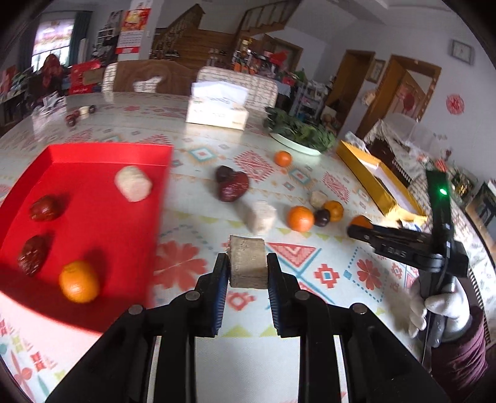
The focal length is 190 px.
To hold on to the part of the yellow box located at x=353, y=157 with a single half-width crop, which side should I cut away, right or left?
Answer: left
Someone sharing the camera's viewpoint is told to glance toward the red tray located at x=100, y=228. With 12 o'clock straight ahead, should they glance nearer 3 o'clock or 9 o'clock?
Answer: 9 o'clock
